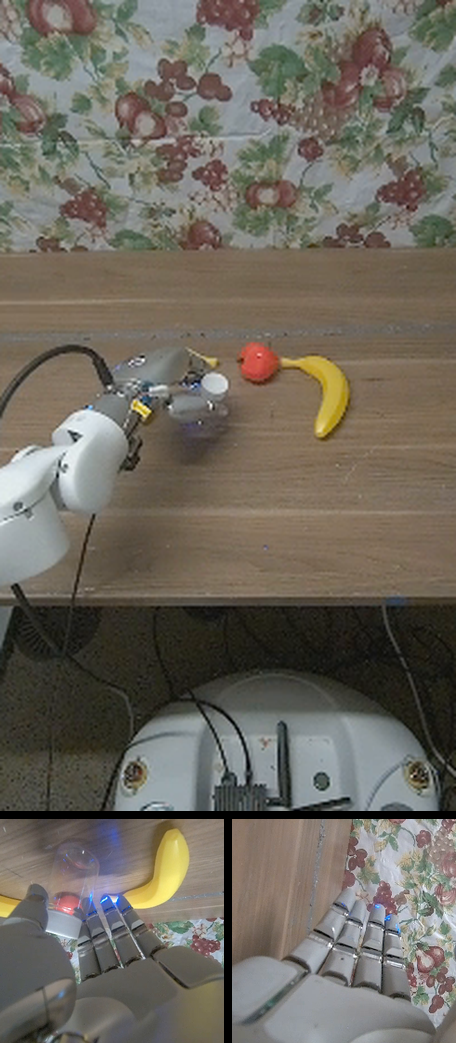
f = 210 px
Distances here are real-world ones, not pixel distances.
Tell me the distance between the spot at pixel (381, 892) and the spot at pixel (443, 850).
20.4 cm

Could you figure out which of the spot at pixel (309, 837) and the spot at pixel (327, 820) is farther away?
the spot at pixel (327, 820)

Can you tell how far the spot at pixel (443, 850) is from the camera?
52.8 cm

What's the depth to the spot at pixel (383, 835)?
55.2 cm

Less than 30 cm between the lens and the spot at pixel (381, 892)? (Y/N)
N

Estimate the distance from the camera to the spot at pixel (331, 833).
37.5 cm

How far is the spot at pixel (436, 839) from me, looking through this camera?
52.9 cm

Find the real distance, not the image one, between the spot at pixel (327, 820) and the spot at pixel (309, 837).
8.5 cm

